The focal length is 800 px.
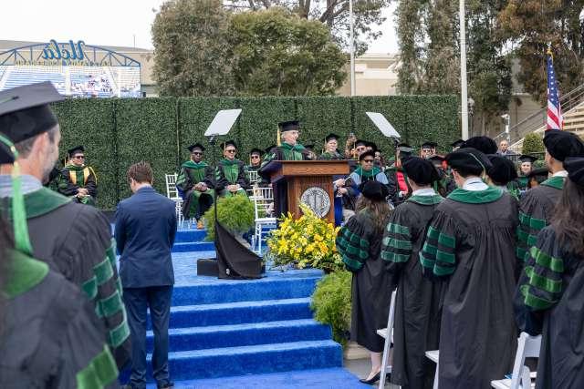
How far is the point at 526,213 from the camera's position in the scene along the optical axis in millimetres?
5770

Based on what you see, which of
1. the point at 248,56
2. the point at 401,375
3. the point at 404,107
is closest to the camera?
the point at 401,375

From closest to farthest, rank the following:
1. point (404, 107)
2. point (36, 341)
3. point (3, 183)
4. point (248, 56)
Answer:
point (36, 341) < point (3, 183) < point (404, 107) < point (248, 56)

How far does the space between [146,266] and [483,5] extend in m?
32.8

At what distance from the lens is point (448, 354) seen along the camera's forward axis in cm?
583

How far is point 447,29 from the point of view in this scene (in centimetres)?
3466

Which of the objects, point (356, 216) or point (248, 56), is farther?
point (248, 56)

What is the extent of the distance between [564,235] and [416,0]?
32115mm

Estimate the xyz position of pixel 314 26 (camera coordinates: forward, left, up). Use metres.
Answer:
(33.28, -0.93, 6.98)

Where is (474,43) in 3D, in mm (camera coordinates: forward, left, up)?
(36781, -8403, 6957)

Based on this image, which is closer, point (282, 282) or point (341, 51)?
point (282, 282)

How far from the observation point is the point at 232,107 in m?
20.0

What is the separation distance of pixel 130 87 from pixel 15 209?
28715 millimetres

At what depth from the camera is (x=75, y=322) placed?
1.89m

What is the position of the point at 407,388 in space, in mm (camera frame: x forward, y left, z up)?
(6820, -983, -1655)

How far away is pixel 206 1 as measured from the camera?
30781mm

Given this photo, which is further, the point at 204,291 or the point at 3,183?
the point at 204,291

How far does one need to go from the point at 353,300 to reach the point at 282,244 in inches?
94.7

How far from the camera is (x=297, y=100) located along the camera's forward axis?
20688 millimetres

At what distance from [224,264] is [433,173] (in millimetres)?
4042

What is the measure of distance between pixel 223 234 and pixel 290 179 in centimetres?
160

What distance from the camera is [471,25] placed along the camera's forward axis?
36.9 meters

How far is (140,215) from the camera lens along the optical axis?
23.4 ft
